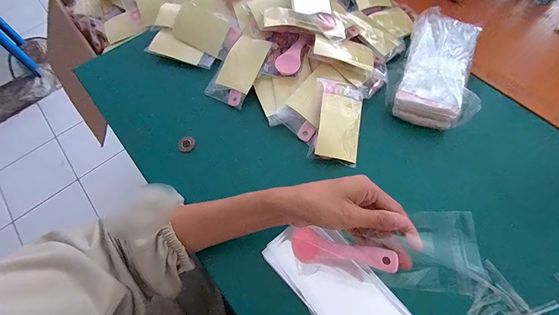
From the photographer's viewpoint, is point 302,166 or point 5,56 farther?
point 5,56

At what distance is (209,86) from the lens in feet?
1.406

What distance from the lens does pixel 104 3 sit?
0.583 meters

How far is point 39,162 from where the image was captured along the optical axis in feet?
4.448

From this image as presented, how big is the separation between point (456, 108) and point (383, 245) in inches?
8.75

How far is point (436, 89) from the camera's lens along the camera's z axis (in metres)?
0.378

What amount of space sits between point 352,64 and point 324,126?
11.0 centimetres

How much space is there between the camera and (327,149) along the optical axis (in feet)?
1.202

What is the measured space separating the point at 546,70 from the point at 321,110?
0.376m

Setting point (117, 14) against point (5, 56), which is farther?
point (5, 56)

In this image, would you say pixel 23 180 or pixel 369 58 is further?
pixel 23 180

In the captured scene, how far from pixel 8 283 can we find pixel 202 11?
16.79 inches

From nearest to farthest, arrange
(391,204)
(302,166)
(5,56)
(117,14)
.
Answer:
(391,204), (302,166), (117,14), (5,56)

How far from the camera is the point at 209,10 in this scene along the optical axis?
0.456 meters

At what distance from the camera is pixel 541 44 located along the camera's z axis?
45.3cm

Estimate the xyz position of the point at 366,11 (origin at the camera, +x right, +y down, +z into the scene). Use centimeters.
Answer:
(15.3, -25.6, 48.0)

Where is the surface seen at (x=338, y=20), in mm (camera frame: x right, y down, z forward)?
(90, -209, 417)

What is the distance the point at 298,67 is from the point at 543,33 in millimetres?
428

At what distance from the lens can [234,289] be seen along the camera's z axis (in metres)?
0.377

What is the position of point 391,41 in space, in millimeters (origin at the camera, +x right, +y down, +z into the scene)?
(178, -184, 435)

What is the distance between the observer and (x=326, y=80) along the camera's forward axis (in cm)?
40.0

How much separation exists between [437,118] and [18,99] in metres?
1.914

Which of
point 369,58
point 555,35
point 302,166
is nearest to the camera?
point 302,166
